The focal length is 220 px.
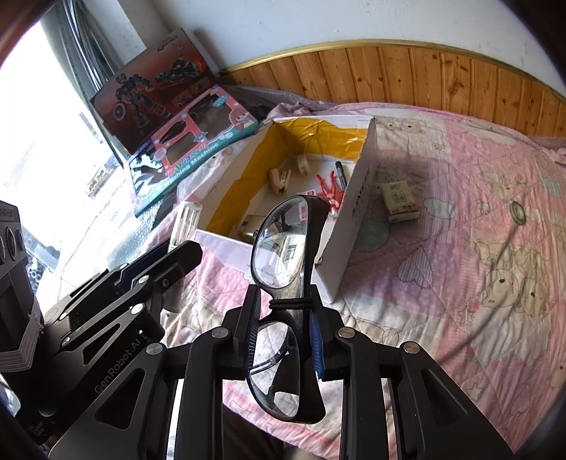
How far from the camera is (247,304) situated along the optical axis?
3.94 inches

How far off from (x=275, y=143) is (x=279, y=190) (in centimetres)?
11.6

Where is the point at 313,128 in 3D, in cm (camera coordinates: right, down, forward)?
(7.0, -22.2, 41.4)

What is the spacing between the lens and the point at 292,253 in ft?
0.423

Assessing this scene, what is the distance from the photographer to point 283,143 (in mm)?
485

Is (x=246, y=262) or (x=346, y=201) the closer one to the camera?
(x=346, y=201)

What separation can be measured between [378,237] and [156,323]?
0.330m

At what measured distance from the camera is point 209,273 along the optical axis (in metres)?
0.398

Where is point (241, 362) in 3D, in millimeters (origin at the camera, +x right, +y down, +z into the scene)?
(-14, 46, 68)

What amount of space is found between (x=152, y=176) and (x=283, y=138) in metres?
0.450

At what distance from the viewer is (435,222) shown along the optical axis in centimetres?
30.2

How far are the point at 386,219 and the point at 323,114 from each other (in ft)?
1.542

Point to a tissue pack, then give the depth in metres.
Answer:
(399, 201), 0.322 metres

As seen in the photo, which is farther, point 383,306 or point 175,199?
point 175,199

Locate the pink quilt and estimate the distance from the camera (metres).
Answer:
(460,283), 0.233 metres

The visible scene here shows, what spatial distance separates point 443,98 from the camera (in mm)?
405

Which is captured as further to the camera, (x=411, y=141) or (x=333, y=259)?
(x=411, y=141)

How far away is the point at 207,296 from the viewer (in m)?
0.369

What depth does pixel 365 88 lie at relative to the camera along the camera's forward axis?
52.3 cm

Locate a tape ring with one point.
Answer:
(518, 212)
